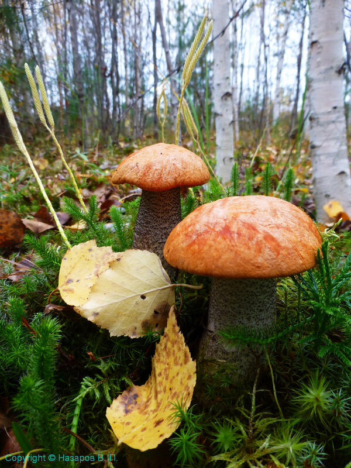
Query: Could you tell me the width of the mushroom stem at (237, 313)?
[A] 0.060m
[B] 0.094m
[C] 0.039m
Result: C
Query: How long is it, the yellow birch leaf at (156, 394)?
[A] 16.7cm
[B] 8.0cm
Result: B
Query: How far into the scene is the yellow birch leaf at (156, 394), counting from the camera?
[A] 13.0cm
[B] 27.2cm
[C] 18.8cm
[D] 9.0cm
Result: C
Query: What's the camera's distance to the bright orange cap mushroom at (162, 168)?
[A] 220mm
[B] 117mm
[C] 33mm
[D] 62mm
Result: A
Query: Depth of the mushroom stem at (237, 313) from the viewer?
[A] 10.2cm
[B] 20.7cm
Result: B
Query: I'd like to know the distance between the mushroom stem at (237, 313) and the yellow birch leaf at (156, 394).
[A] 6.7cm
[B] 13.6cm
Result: A
